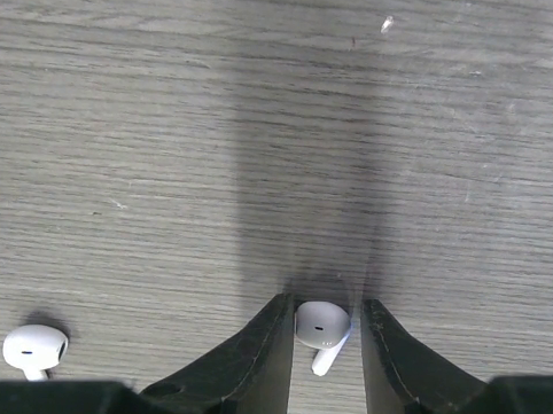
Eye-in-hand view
- the white earbud at (x=34, y=348) horizontal side vs hand: left
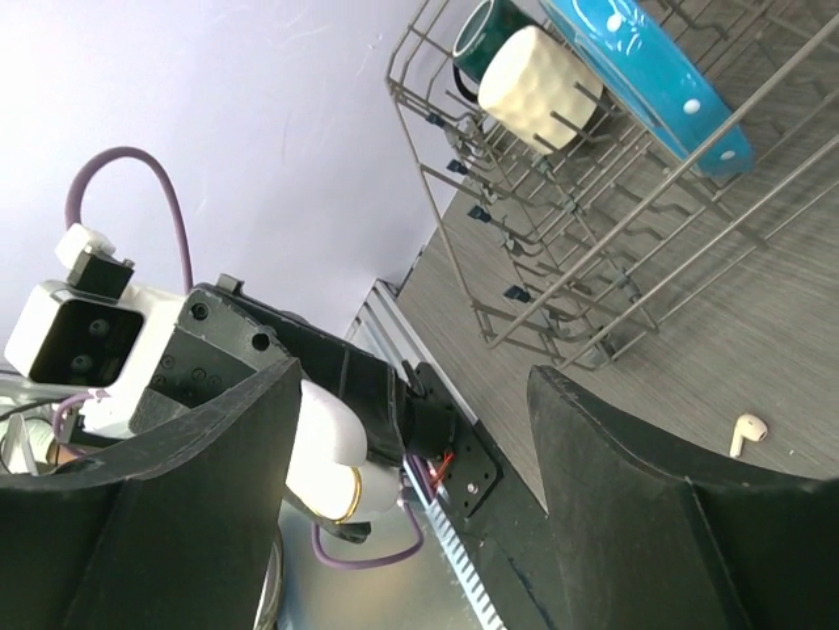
- the bright blue dish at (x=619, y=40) horizontal side vs hand: right
